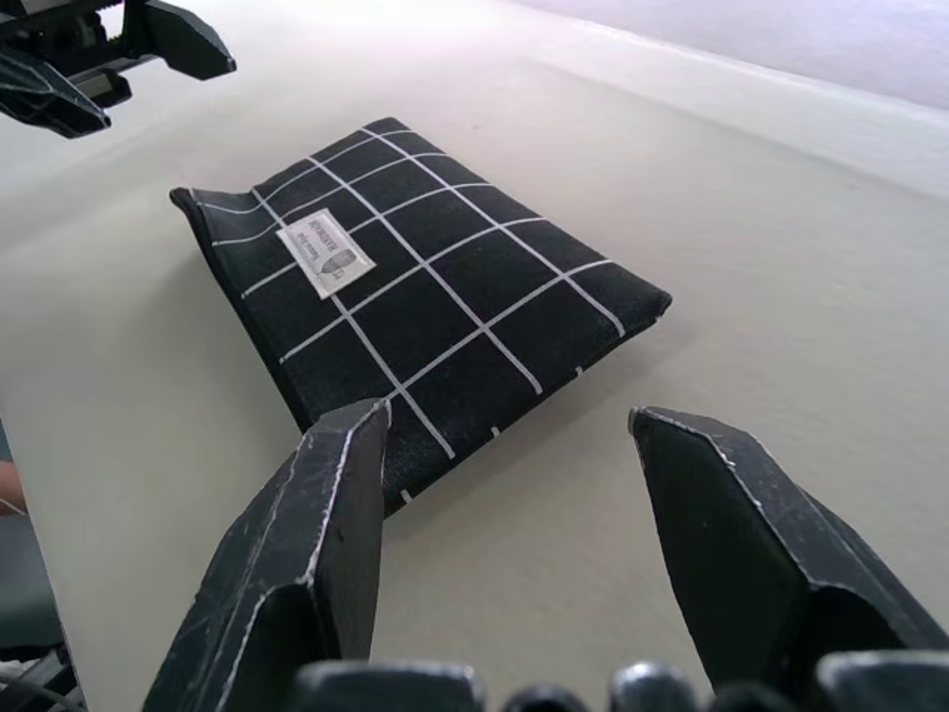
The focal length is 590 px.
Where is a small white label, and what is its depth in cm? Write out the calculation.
Location: (331, 258)
Edges: (301, 266), (347, 234)
Size in the image = sqrt((347 - 301)^2 + (266 - 234)^2) = 56 px
Physical size ≈ 2.4 cm
Distance from the camera = focal length * physical size / size in the image = 590 * 2.4 / 56 = 25.3 cm
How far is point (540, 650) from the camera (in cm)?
15.1
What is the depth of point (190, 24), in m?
0.252
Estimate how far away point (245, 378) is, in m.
0.250
